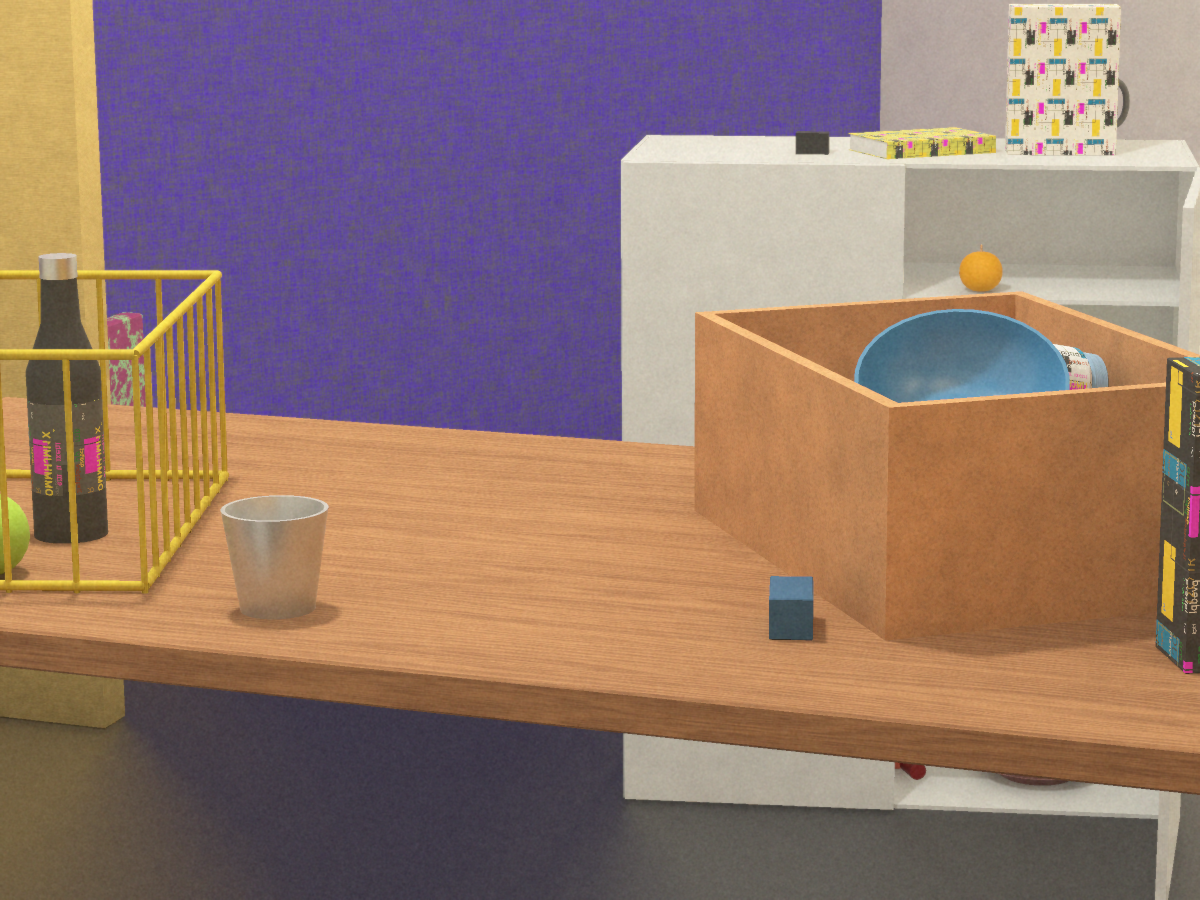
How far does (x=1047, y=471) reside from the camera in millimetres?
2031

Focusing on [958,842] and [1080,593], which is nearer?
[1080,593]

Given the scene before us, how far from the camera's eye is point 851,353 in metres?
2.39

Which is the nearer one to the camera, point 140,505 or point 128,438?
point 140,505

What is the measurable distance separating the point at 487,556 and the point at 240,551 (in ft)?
0.82

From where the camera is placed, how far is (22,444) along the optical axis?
2.65 m

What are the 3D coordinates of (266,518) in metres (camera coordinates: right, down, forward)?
(-0.250, 0.051, 2.125)

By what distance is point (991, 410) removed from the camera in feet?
6.58

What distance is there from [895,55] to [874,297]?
9.426 ft

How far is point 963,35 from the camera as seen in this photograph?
6.58m

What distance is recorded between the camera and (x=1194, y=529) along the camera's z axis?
6.282 feet

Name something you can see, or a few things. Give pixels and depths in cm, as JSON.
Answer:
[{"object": "cup", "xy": [275, 553], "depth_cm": 206.1}]

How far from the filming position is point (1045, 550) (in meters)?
2.04

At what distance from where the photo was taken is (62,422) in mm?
2274

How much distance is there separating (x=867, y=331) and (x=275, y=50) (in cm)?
359.5

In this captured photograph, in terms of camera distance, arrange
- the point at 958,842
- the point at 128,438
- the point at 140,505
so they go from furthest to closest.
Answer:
the point at 958,842, the point at 128,438, the point at 140,505

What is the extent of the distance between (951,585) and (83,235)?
103.48 inches

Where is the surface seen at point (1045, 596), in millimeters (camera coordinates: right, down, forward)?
(323, 106, 2052)
